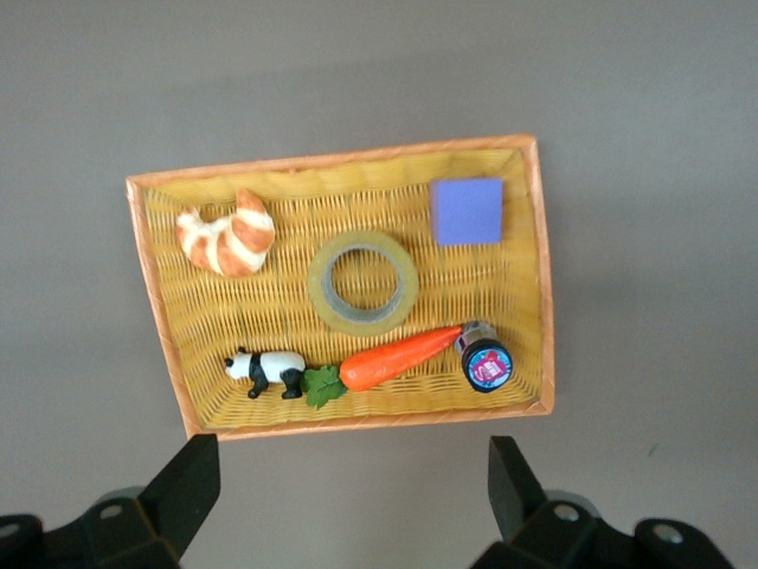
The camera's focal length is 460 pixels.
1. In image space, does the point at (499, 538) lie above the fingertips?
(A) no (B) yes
A
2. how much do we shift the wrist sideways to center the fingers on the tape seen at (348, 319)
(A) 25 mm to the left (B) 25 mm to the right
A
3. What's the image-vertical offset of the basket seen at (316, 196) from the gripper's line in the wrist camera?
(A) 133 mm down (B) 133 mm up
B
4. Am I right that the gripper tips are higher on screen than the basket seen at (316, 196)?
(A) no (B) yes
A
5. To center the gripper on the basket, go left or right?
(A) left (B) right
A
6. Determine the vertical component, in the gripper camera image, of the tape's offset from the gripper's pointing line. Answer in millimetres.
4 mm up.
